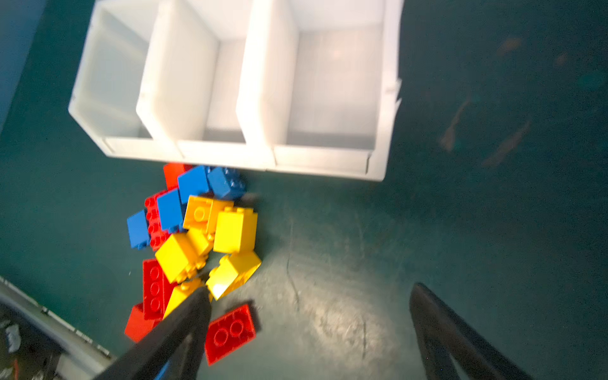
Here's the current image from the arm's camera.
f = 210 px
> Would 'it's to the left of the blue lego at (136, 222)' be a correct hint for locating the yellow brick at (237, 220) in this photo?
no
> If you ran np.flipud on the photo, which side would the blue lego at (136, 222) appear on, right or left?
left
